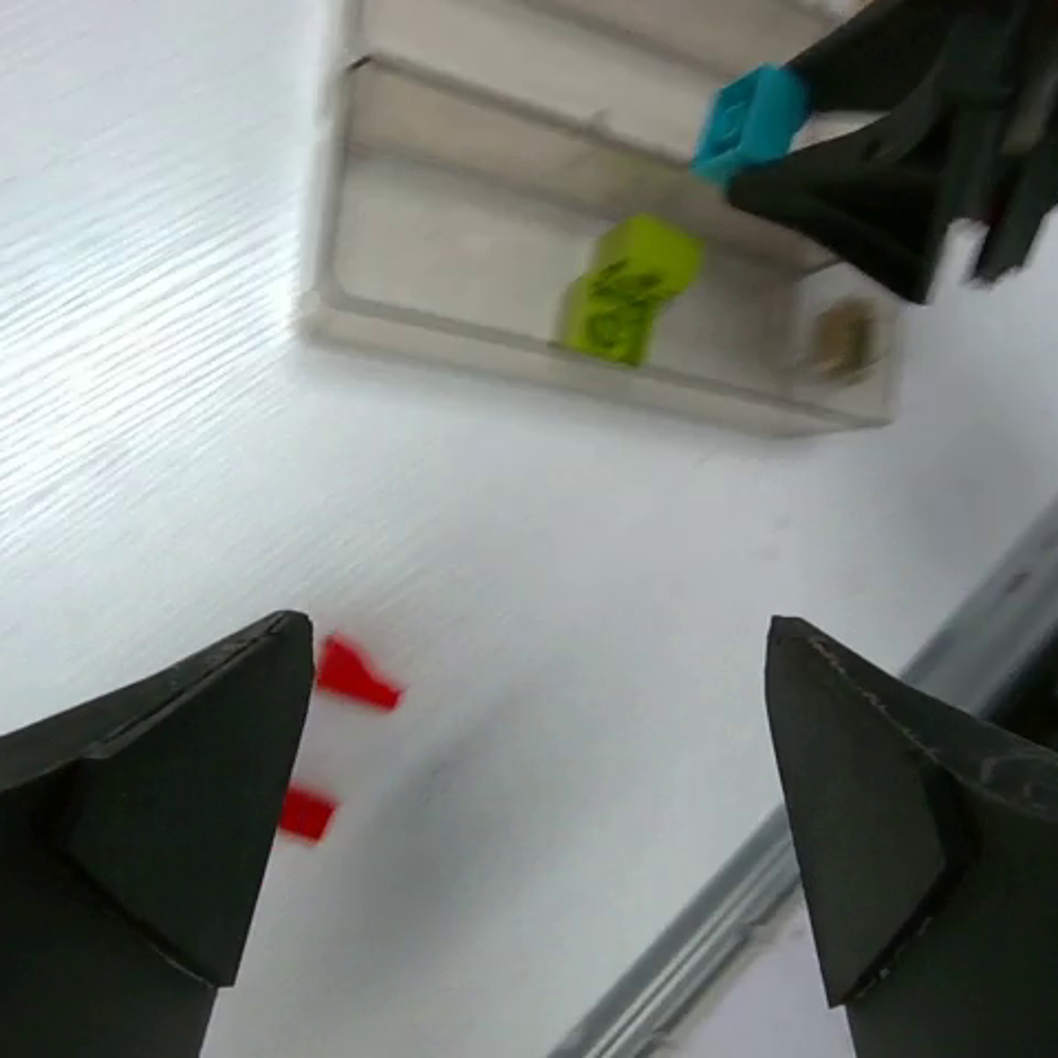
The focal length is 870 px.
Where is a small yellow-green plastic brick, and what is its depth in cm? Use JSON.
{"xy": [642, 243], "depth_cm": 33.6}
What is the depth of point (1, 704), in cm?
27.7
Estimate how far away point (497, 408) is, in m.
0.348
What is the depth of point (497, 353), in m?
0.320
